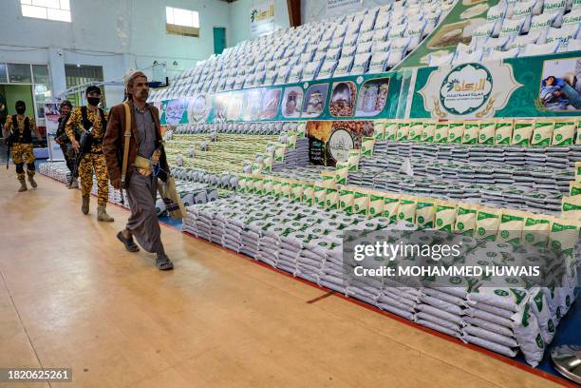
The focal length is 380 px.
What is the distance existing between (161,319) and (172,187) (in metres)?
1.31

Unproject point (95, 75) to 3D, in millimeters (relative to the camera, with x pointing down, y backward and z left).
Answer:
(-4390, -14078, 7246)

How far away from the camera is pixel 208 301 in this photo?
8.38ft

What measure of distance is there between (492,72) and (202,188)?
3655 mm

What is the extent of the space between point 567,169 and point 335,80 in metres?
3.29

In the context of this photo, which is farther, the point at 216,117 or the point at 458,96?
the point at 216,117

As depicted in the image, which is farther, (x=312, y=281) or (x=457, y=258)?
(x=312, y=281)

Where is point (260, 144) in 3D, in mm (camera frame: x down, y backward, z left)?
(-743, -5648, 446)

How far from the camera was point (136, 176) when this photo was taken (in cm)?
305

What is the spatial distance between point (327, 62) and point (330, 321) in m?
5.42

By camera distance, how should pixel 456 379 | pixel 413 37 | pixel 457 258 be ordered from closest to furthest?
pixel 456 379, pixel 457 258, pixel 413 37

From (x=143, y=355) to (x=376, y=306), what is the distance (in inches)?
55.1

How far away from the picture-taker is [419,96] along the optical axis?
4.45m

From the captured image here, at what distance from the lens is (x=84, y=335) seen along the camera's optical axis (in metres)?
2.15

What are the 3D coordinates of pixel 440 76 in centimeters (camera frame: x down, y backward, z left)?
(-133, -430, -171)

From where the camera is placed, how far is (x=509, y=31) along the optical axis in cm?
475

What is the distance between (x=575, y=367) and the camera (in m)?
1.73

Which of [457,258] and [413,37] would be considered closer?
[457,258]

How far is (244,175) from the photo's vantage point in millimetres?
4594

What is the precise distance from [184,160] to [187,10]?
12.1 meters

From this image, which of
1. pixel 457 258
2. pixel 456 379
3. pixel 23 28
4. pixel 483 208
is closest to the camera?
pixel 456 379

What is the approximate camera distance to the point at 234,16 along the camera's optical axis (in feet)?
55.2

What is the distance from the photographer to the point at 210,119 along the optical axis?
7.93m
